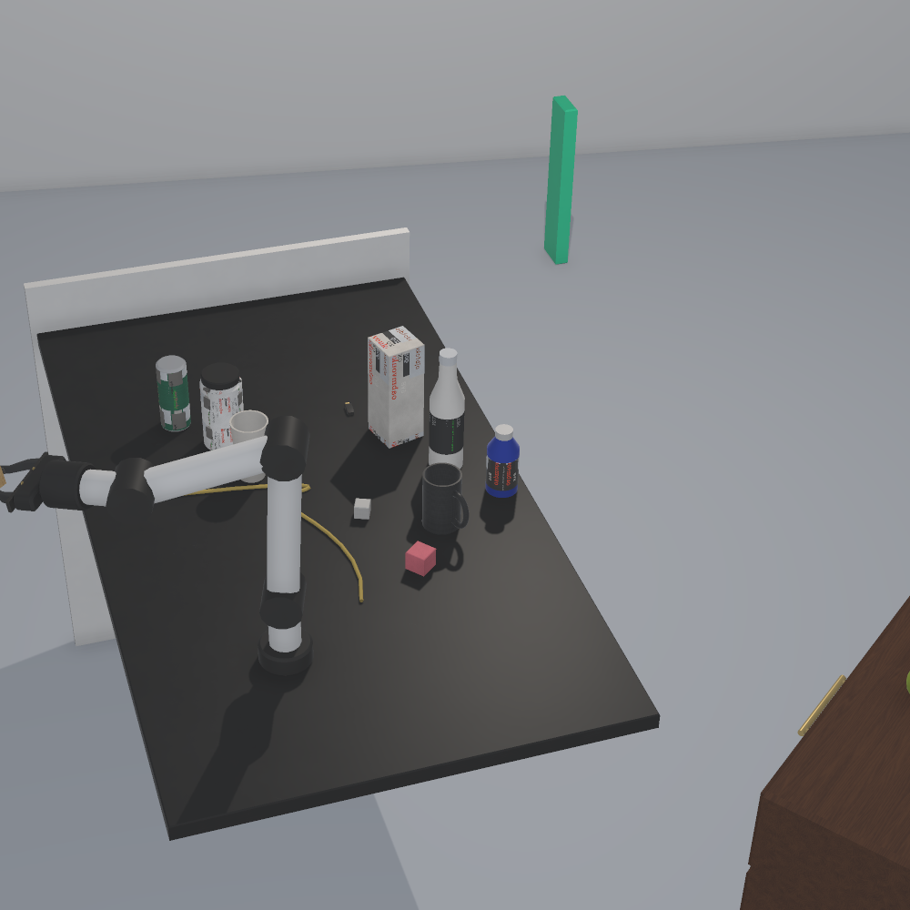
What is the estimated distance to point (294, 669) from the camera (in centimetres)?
272.7

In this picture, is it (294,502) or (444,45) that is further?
(444,45)

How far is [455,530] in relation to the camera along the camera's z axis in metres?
3.019

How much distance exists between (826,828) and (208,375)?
1303 mm

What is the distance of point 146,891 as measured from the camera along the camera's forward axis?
3423mm

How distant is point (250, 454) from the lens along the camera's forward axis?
2.494 m

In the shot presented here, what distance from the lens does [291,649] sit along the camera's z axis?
2.726m

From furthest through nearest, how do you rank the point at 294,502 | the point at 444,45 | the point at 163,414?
the point at 444,45 > the point at 163,414 > the point at 294,502

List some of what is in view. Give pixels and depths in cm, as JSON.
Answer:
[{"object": "box", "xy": [396, 386], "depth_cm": 312.7}, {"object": "block", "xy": [420, 558], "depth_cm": 290.6}]

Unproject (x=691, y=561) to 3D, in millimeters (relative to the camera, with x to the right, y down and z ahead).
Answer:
(552, 248, 4231)

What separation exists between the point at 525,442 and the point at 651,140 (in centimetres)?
167.6

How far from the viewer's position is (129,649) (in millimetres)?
2775

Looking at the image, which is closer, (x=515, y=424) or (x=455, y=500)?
(x=455, y=500)

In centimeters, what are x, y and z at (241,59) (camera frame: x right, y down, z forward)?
(-64.2, -119.0, 544.6)

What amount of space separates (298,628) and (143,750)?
3.716 feet

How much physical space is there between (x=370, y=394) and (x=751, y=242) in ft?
8.242

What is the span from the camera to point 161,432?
10.572ft

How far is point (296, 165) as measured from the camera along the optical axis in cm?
568.9
